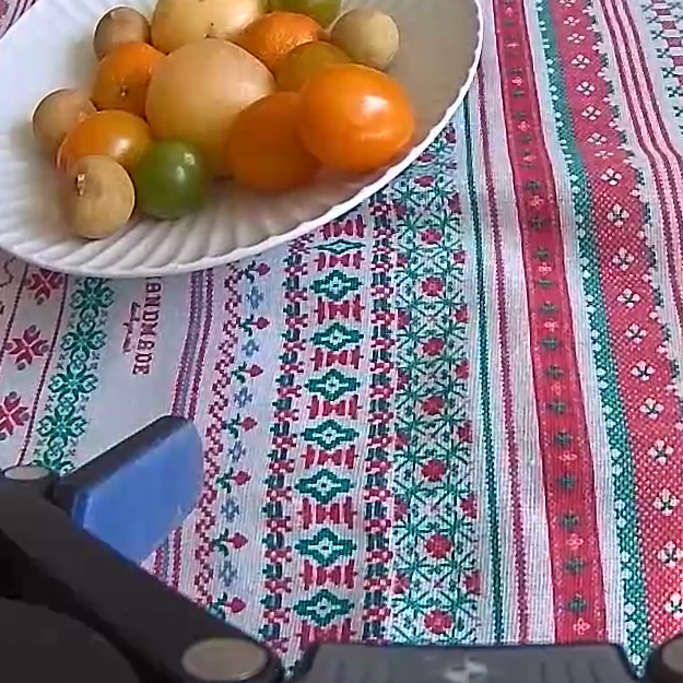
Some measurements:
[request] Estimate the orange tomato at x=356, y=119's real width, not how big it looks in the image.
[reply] Approximately 0.034m.
